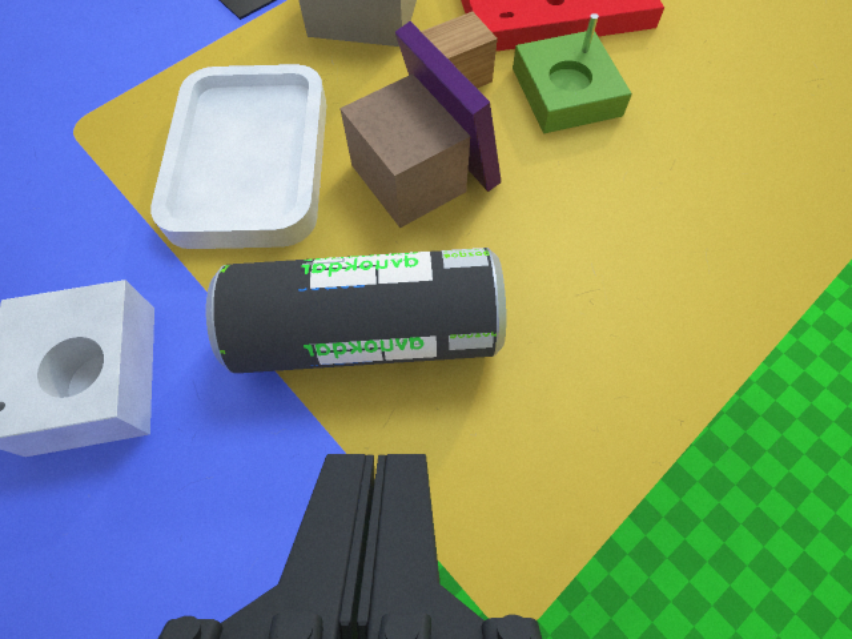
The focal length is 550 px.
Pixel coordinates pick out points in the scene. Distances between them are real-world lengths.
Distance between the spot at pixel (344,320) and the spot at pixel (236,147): 166 mm
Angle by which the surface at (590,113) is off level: 90 deg
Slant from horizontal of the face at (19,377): 0 deg
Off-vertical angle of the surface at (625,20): 1 deg
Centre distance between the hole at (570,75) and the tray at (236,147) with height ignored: 208 mm
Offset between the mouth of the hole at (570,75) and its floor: 6 mm
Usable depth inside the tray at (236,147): 9 mm
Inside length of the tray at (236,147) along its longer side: 113 mm
